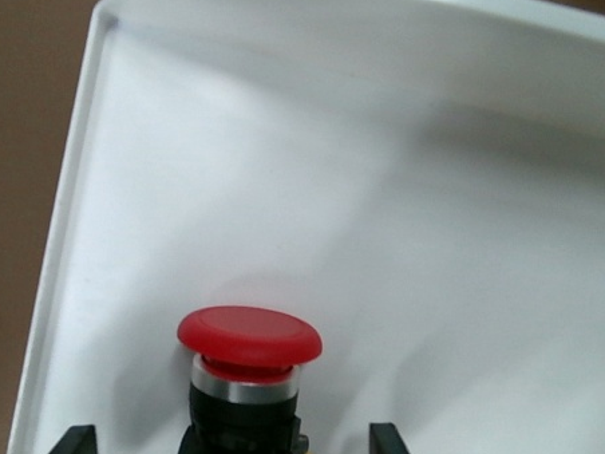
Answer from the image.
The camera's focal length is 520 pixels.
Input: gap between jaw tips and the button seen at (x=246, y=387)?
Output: 40 mm.
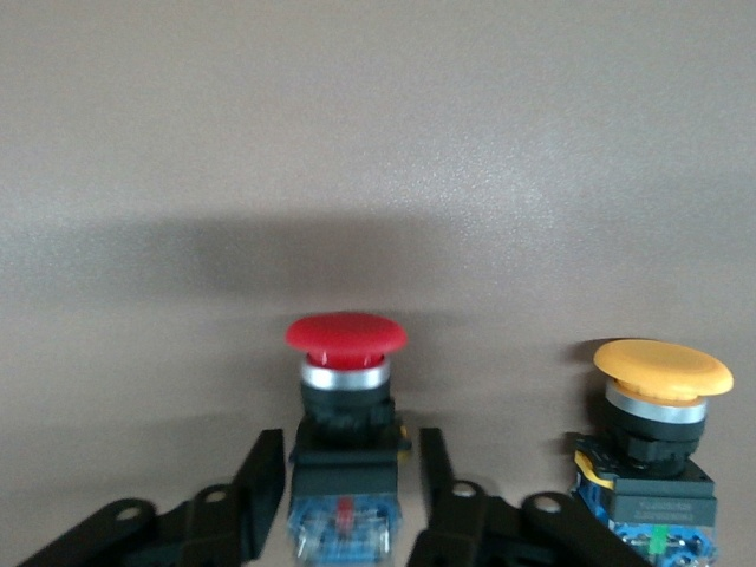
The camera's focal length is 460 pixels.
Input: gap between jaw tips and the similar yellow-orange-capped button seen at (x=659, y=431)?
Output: 100 mm.
